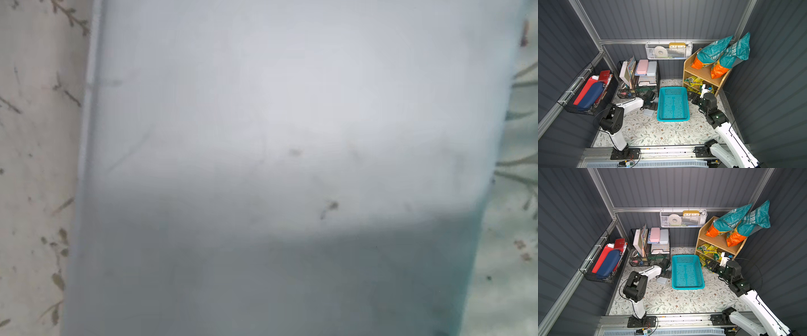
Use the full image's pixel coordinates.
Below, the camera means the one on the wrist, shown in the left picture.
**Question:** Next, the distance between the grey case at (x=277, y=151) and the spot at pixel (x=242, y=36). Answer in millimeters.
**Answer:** 22 millimetres.

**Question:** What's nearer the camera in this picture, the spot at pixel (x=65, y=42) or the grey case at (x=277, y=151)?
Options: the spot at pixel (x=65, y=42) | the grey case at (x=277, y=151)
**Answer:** the grey case at (x=277, y=151)

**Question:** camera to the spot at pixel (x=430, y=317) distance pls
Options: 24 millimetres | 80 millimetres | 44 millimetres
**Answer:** 80 millimetres

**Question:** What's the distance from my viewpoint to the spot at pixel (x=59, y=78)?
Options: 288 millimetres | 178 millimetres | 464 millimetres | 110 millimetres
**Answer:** 110 millimetres

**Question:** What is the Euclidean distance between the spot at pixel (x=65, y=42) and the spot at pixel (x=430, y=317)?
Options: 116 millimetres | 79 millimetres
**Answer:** 116 millimetres

